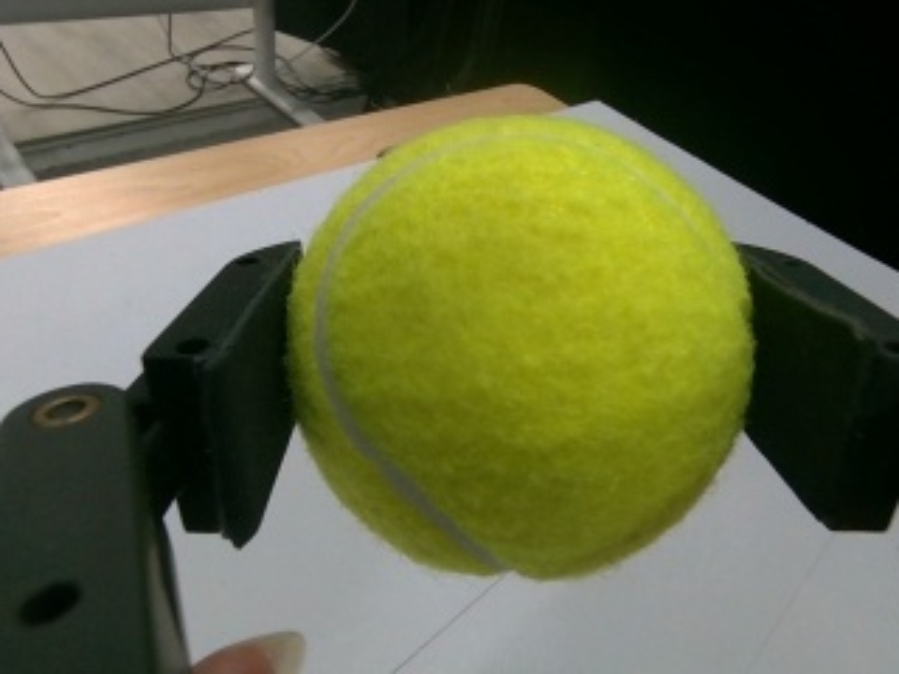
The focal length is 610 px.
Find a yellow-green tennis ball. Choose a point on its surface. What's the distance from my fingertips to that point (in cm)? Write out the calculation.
Where the fingertips would meet: at (498, 310), depth ≈ 10.8 cm
Yellow-green tennis ball: at (523, 341), depth ≈ 7.6 cm
Forward = object depth - fingertip depth = 7.6 - 10.8 = -3.2 cm
Right of the fingertips ≈ 0.2 cm
Down from the fingertips ≈ 0.5 cm
Total distance = √(forward² + right² + down²) = √((-3.2)² + 0.2² + 0.5²) = 3.2 cm
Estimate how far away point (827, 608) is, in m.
0.276
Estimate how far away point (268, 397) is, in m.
0.090
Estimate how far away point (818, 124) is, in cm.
105.5
